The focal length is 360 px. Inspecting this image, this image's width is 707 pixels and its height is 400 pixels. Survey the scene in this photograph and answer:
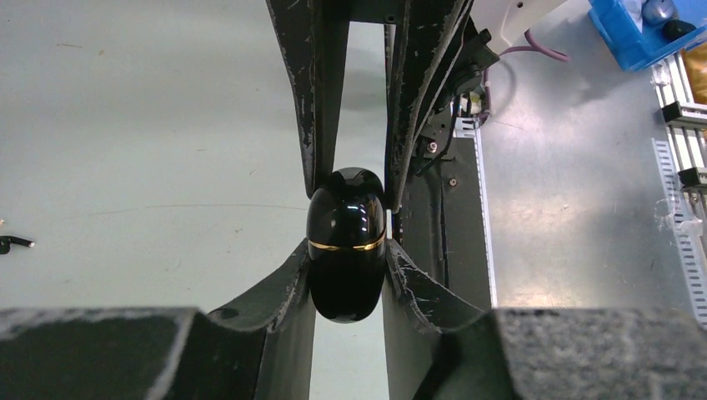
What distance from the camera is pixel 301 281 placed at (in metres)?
0.100

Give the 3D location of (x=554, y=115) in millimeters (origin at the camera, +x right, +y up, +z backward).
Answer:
(314, 134, -564)

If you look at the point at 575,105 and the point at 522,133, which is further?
the point at 575,105

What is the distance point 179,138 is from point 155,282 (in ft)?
0.540

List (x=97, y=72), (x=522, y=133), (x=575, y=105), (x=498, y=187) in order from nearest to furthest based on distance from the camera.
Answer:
(x=97, y=72)
(x=498, y=187)
(x=522, y=133)
(x=575, y=105)

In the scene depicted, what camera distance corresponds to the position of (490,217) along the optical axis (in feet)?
1.600

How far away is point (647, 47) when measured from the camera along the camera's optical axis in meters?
0.579

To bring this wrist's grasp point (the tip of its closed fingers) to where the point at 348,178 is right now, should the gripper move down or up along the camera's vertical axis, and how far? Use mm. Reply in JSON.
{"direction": "up", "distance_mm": 26}

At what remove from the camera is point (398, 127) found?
109 millimetres

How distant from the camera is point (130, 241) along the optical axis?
0.377m

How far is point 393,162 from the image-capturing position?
0.115 metres

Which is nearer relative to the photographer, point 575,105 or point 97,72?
point 97,72

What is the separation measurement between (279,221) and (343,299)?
32.8 centimetres

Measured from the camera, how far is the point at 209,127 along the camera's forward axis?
42.9 cm

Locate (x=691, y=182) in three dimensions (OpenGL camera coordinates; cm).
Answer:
(54.7, 2.9, -57.9)

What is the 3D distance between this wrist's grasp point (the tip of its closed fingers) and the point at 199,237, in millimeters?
301

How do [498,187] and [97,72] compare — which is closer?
[97,72]

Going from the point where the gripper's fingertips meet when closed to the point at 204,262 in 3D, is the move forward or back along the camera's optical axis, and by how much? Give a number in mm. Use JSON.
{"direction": "forward", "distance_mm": 241}

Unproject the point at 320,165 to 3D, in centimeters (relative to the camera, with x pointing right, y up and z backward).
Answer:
(-1.2, 1.2, -12.0)

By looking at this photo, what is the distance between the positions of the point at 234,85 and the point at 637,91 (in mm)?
674

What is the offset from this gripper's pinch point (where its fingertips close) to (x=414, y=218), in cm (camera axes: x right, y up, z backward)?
(7.7, -0.4, -31.0)

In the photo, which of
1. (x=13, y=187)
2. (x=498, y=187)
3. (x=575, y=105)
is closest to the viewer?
(x=13, y=187)

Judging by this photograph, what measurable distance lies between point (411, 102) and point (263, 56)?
423 millimetres

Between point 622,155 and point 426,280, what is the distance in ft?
2.097

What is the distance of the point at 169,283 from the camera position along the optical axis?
376mm

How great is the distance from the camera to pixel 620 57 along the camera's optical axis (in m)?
0.616

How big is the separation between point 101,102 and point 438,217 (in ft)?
1.391
